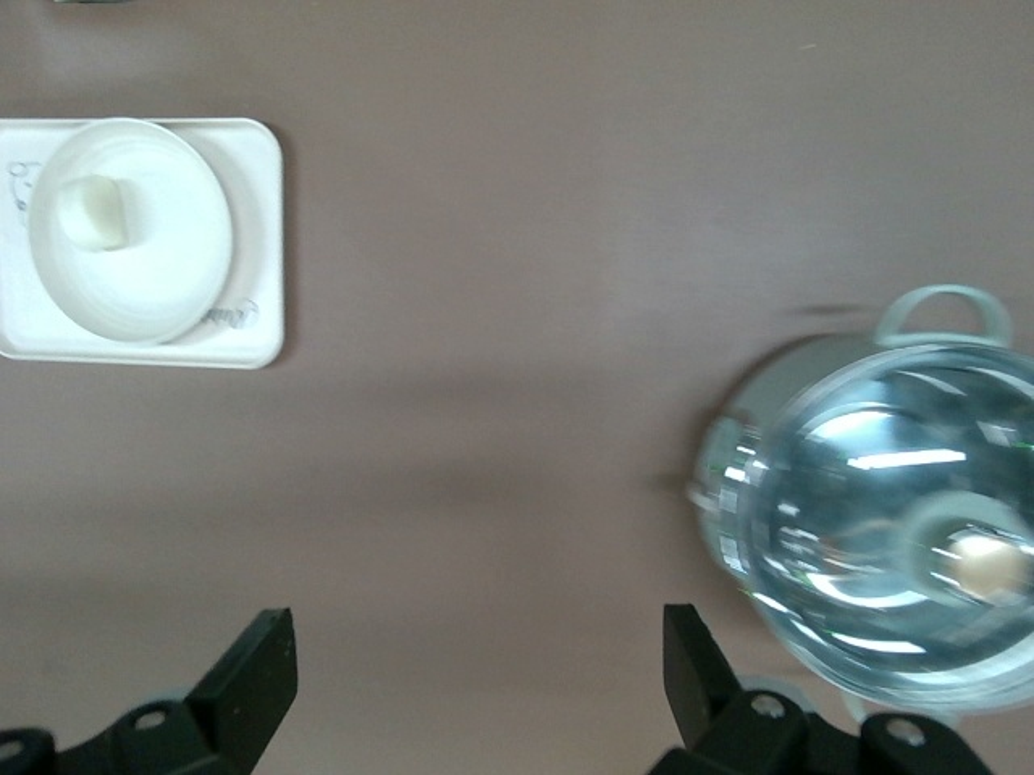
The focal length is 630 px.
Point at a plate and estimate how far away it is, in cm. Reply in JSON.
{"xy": [141, 291], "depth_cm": 57.7}
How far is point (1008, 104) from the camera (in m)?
0.47
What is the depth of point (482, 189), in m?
0.53
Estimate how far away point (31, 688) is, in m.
0.65
